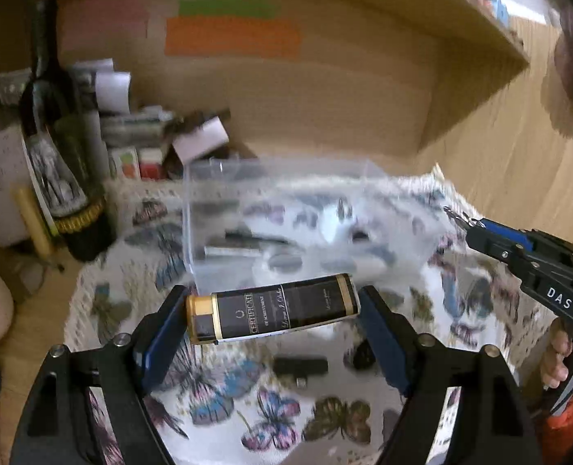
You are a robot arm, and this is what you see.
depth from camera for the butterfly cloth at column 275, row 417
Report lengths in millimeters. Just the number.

147

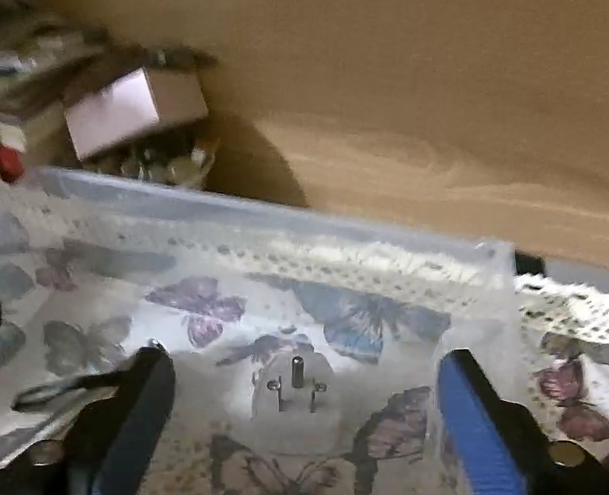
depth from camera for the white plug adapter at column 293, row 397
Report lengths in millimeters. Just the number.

187

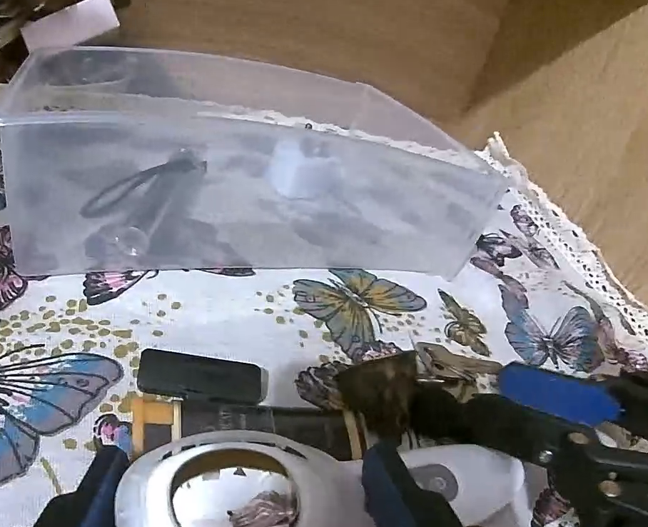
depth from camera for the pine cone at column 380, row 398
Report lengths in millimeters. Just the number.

152

